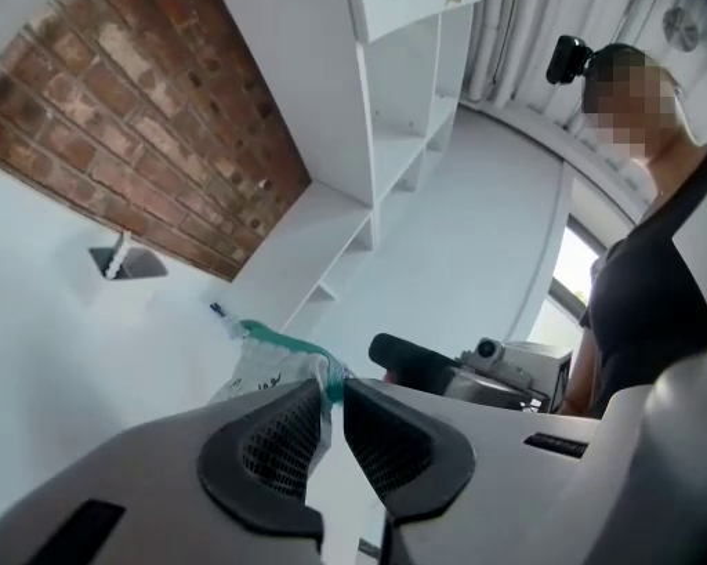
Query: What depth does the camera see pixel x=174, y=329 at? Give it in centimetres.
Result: Roughly 30.8 cm
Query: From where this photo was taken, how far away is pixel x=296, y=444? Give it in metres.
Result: Roughly 0.082 m
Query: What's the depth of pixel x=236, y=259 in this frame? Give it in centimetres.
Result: Roughly 65.7 cm
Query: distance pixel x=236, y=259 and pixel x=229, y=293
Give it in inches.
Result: Roughly 6.1 in
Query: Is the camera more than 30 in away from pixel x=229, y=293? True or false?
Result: False
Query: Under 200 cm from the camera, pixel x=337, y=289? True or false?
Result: True
